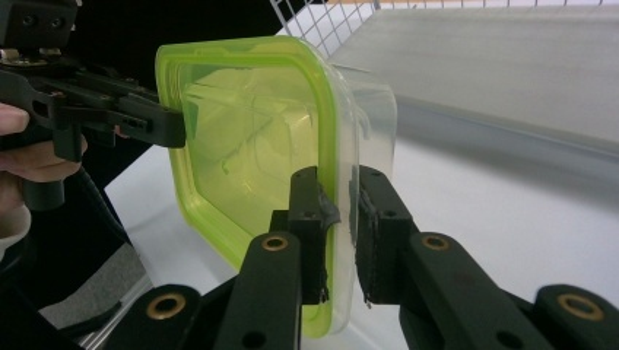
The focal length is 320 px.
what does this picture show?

black gripper fingers are pinching the edge of a clear plastic container with a green rim, while another gripper held by a person touches it from the left.

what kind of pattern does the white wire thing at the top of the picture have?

a criss-cross grid

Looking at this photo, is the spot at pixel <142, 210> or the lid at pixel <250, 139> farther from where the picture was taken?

the spot at pixel <142, 210>

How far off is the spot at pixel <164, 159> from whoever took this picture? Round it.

47 centimeters

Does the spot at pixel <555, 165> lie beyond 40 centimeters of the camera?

no

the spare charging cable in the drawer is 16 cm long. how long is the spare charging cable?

the spare charging cable is 16 cm long.

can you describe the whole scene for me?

a see-through plastic container with a bright green rim is tipped on its side over a white surface, with black gripper fingers holding its edge. on the left, a person's hand is on a second black gripper that reaches the container too. there's white wire mesh at the top and a dark area on the left.

